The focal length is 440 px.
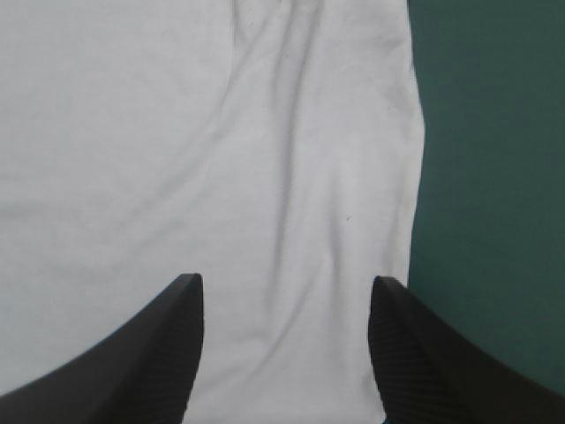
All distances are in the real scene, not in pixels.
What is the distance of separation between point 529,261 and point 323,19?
0.666 ft

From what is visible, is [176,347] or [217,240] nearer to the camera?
[176,347]

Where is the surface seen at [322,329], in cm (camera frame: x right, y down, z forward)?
(2.6, 8.9, 28.0)

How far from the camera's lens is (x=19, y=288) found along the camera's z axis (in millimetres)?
327

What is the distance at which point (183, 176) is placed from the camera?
12.26 inches

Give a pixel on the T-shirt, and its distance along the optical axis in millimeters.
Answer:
(177, 132), 316 millimeters

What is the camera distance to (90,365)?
7.5 centimetres

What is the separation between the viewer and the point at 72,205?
32.5 cm

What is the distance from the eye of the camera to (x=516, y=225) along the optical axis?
0.864 ft

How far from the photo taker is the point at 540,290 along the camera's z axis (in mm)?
257

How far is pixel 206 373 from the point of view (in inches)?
11.53

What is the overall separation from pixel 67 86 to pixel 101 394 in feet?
1.071

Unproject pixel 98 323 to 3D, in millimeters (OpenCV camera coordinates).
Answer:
(-130, 94, 313)

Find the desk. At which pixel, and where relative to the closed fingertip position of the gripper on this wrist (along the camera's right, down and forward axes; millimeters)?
(494, 132), offset (130, -68, 149)

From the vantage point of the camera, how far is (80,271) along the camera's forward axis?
0.319 metres

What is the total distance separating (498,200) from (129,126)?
0.841 feet

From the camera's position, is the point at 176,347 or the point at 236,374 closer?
the point at 176,347

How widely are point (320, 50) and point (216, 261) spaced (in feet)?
0.529
